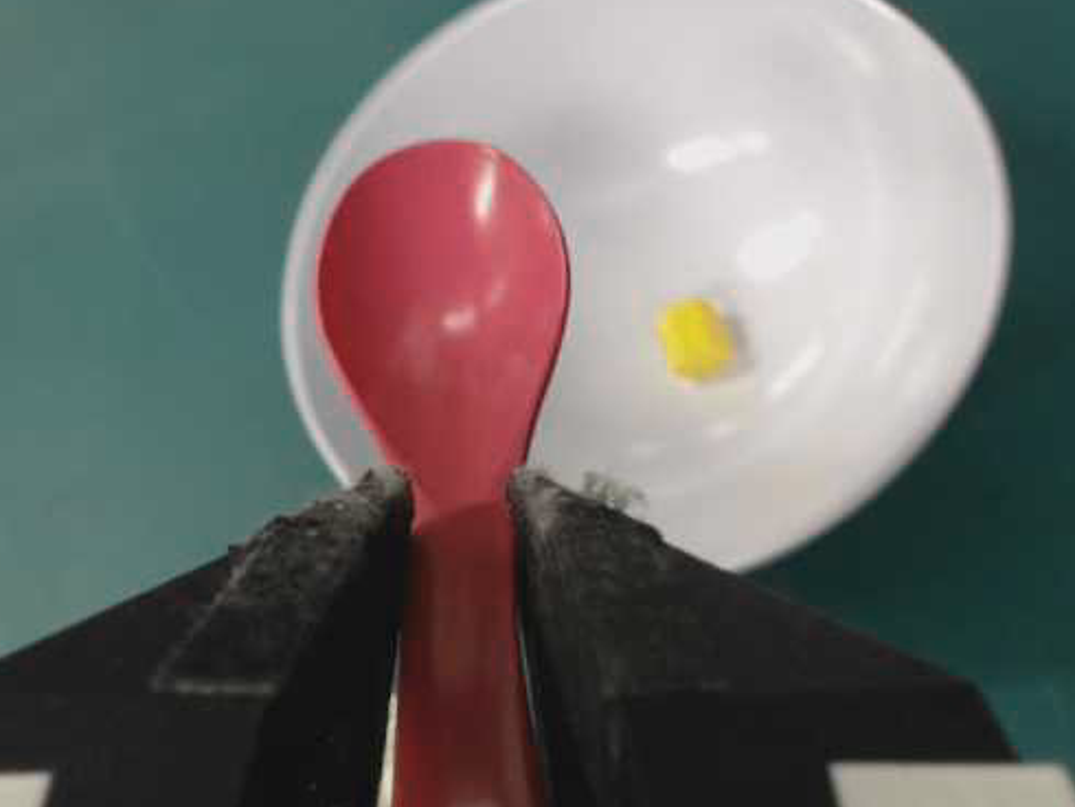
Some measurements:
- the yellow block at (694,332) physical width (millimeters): 17
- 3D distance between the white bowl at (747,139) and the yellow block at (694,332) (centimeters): 5.2
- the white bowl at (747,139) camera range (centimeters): 34.8
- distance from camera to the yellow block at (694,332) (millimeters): 334
